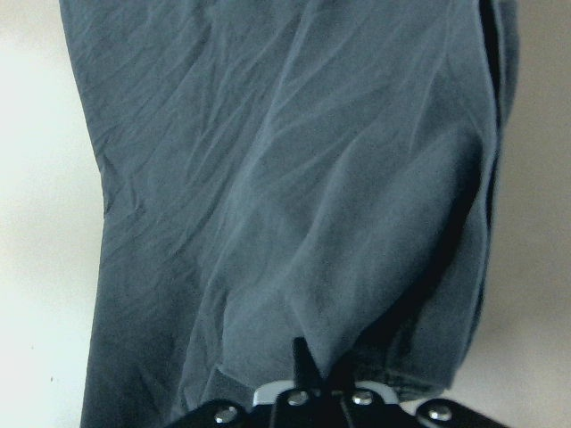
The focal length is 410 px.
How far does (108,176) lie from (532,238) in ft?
1.161

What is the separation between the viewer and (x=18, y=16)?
0.496 meters

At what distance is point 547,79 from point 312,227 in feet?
0.472

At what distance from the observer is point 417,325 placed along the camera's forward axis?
22.5 centimetres

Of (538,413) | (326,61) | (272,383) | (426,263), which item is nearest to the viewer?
(272,383)

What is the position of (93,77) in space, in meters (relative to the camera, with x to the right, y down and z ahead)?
(-0.178, -0.125, 0.380)

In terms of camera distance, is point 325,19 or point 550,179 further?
point 325,19

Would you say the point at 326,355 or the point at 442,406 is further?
the point at 326,355

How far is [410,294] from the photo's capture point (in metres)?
0.223

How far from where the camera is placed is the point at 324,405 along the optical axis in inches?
5.96

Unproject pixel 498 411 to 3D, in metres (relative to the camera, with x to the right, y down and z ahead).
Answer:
(0.098, 0.093, 0.191)

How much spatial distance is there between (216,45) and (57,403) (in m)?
0.347

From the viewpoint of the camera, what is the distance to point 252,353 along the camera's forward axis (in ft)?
0.893

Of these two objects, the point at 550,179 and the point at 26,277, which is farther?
the point at 26,277

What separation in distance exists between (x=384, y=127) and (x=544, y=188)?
10.2 cm

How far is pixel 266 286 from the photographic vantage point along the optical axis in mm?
287

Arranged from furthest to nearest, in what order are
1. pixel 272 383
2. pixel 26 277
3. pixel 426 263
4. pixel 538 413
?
pixel 26 277 → pixel 426 263 → pixel 538 413 → pixel 272 383

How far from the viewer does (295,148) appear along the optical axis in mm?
294

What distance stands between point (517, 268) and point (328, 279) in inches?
3.73

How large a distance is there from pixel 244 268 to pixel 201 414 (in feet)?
0.584

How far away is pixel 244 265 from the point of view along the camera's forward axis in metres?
0.312

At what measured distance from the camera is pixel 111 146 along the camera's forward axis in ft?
1.279

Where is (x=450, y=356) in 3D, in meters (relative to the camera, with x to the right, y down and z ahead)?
(0.085, 0.075, 0.214)
